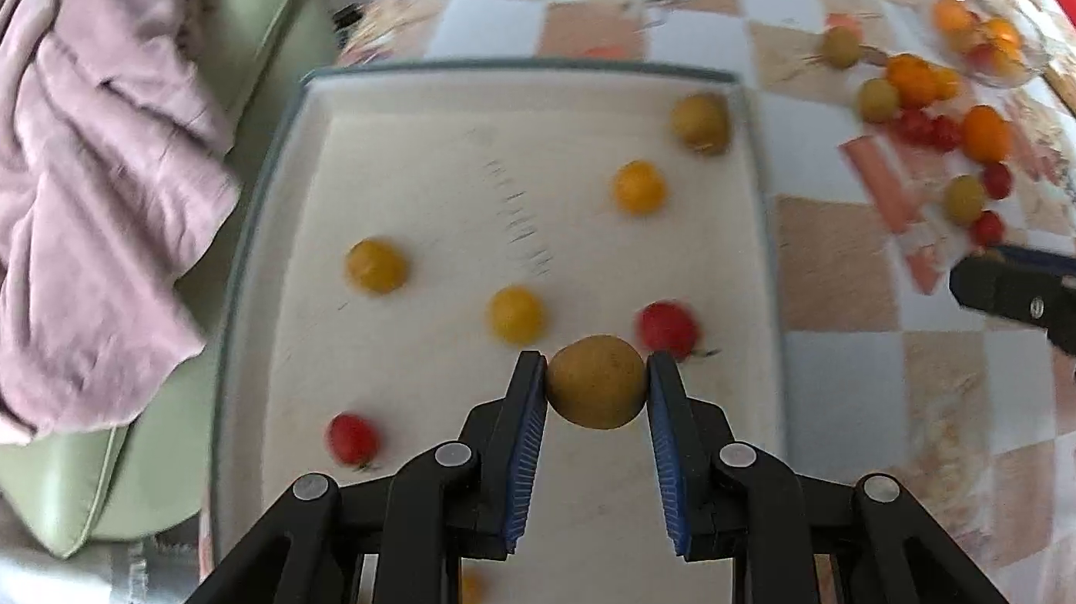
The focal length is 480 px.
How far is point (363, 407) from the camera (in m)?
0.165
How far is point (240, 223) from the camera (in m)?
0.519
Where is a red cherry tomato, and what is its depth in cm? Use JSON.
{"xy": [997, 177], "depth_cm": 20.9}
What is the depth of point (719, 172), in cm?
21.7
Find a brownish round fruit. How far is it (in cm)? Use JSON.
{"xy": [376, 267], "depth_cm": 17.1}
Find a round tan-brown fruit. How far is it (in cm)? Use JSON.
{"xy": [594, 378], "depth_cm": 11.0}
